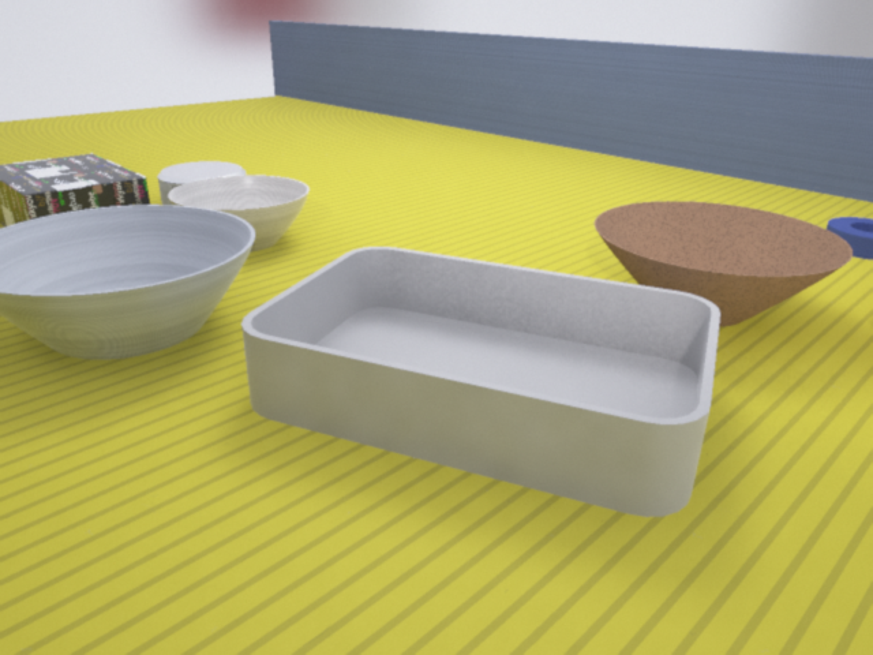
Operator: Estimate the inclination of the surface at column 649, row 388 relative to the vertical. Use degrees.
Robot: ~90 deg
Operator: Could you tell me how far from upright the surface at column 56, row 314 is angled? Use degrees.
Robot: ~31 deg
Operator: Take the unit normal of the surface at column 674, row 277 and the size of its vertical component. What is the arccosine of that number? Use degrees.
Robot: ~50 deg
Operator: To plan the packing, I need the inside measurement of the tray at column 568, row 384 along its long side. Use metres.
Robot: ~0.22 m
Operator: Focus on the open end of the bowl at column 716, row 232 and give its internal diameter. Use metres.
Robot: ~0.16 m
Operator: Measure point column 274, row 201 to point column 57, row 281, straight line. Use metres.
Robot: ~0.22 m
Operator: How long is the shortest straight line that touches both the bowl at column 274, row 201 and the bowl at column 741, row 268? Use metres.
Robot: ~0.24 m
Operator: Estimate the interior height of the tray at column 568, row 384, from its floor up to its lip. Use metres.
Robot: ~0.04 m
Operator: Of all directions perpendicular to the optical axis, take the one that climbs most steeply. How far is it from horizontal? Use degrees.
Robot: ~65 deg
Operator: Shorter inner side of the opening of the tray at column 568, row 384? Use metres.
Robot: ~0.14 m
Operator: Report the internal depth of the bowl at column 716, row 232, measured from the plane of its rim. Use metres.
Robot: ~0.05 m
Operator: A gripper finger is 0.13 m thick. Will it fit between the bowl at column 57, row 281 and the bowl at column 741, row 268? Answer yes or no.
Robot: yes
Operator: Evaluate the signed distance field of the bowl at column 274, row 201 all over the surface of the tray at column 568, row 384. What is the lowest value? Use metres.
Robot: ~0.13 m
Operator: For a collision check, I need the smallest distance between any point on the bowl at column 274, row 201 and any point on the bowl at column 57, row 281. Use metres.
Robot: ~0.03 m
